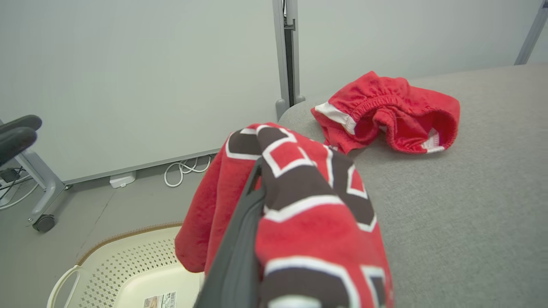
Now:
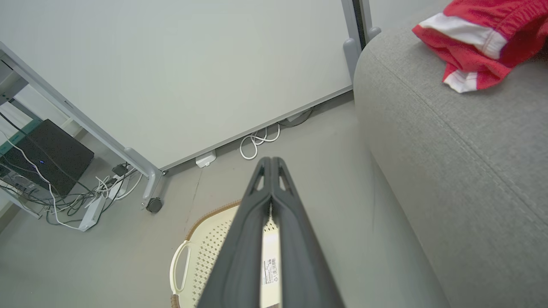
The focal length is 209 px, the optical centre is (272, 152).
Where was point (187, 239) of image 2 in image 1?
[79, 264]
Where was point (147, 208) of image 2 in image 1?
[34, 225]
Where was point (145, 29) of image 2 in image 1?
[91, 39]
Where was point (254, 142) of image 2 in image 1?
[181, 170]
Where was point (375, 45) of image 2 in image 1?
[291, 112]
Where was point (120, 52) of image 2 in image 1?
[55, 52]
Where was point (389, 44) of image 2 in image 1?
[299, 115]
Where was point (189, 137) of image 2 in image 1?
[109, 152]
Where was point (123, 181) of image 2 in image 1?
[9, 189]
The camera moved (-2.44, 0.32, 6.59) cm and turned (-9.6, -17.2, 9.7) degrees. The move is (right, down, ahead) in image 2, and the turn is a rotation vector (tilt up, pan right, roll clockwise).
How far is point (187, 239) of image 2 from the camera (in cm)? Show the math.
Same point in image 1: (79, 264)
Lens distortion: too large to triangulate
Estimated depth ≈ 49.7 cm
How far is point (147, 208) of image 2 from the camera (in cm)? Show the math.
Same point in image 1: (34, 225)
Lens distortion: too large to triangulate
Estimated depth ≈ 85.9 cm
